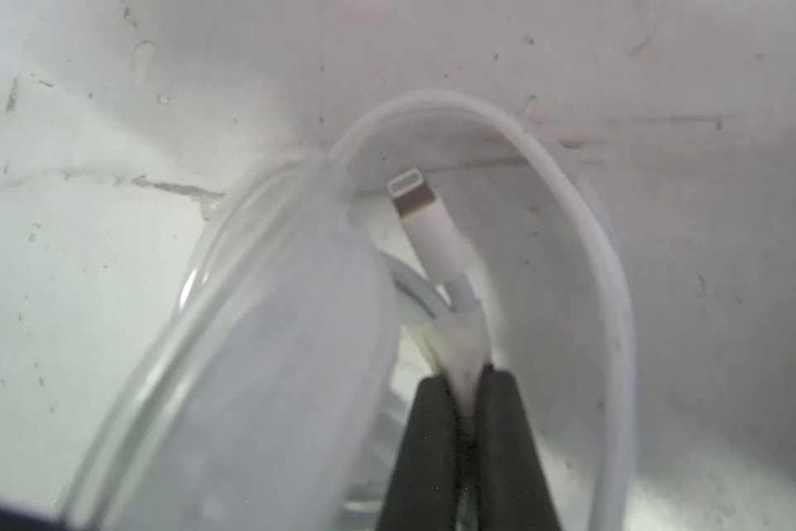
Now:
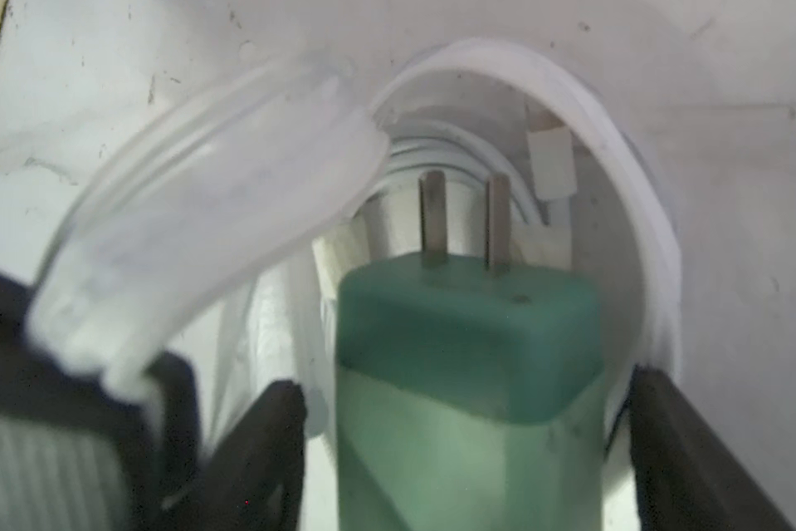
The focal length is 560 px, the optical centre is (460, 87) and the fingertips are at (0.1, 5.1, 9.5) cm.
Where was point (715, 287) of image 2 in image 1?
[649, 289]
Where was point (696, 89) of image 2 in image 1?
[635, 102]
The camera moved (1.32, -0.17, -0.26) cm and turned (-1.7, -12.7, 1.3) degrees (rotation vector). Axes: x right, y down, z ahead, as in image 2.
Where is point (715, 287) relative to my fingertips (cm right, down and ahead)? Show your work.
Match in image 1: (649, 289)
Lens distortion: small
With the camera's turn undone = (649, 289) rotated by (1.7, 12.7, -1.3) degrees = (803, 285)
Shift in x = 803 − 715 = 88 px
Pixels from centre = 803 − 460 = 343 px
Depth = (focal length × move right − pixels from centre × move ahead) ÷ shift = (560 × 1.32 − 343 × (-0.26)) ÷ 88 = (739.2 − (-89.18)) ÷ 88 = 828.38 ÷ 88 = 9.4 cm
Right of the camera ≈ 4.3 cm
Down from the camera ≈ 3.1 cm
From the fingertips = (right, down, depth) − fingertips = (4.3, 3.1, 9.4) − (0.1, 5.1, 9.5) = (4.2, -2.0, -0.1) cm
Between the fingers? maybe
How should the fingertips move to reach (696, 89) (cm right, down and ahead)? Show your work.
Match in image 1: (635, 102)
Lens distortion: small
With the camera's turn undone = (635, 102) rotated by (1.7, 12.7, -1.3) degrees = (784, 80)
Shift in x = 784 − 696 = 88 px
Pixels from centre = 784 − 460 = 324 px
Depth = (focal length × move right − pixels from centre × move ahead) ÷ shift = (560 × 1.32 − 324 × (-0.26)) ÷ 88 = (739.2 − (-84.24)) ÷ 88 = 823.44 ÷ 88 = 9.4 cm
Right of the camera = (x − centre x) × depth ÷ focal length = (696 − 460) × 9.4 ÷ 560 = 4.0 cm
Down from the camera = (y − centre y) × depth ÷ focal length = (89 − 87) × 9.4 ÷ 560 = 0.0 cm
From the fingertips = (right, down, depth) − fingertips = (4.0, 0.0, 9.4) − (0.1, 5.1, 9.5) = (3.9, -5.1, -0.1) cm
Between the fingers? no
